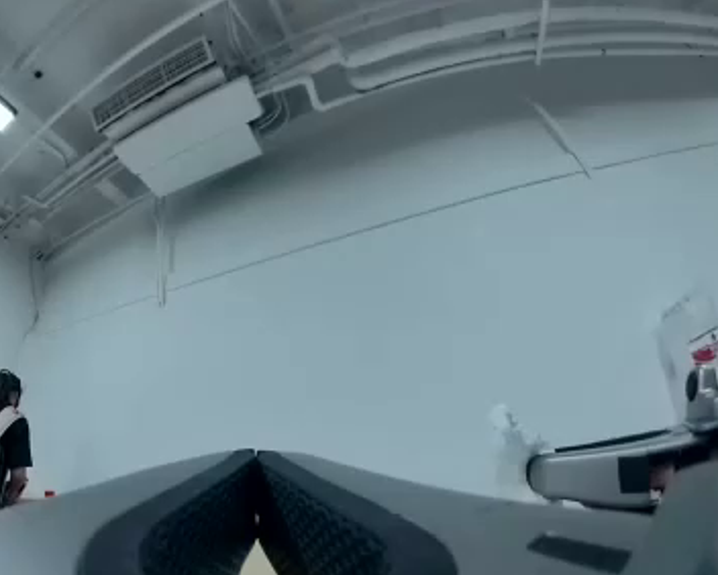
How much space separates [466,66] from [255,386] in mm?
2102

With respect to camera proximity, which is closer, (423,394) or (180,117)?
(423,394)

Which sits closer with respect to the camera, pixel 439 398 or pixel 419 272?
pixel 439 398

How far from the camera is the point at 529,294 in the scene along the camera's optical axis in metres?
1.408

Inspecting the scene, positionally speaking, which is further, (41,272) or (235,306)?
(41,272)

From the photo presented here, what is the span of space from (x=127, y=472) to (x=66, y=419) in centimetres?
76.8

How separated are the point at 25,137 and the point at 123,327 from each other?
1.785 metres

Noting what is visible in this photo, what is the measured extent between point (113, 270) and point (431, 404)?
2416 mm

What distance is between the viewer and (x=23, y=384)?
1555 mm

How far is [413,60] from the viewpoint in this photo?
62.30 inches

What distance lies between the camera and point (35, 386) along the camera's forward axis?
5.036 ft

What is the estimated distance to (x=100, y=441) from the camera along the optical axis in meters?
1.304

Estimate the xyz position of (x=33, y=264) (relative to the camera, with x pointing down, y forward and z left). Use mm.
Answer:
(-286, 1975, 3203)

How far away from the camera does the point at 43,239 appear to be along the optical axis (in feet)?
6.498

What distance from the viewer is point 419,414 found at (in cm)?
125.1

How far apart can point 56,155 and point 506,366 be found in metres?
3.149

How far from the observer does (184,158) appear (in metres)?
1.691

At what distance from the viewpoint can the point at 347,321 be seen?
1476mm

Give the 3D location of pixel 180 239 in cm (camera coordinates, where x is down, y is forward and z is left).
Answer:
(-36.6, 195.2, 126.0)

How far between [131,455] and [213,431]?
584 mm

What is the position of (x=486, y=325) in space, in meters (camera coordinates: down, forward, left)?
(0.158, 1.379, -0.557)
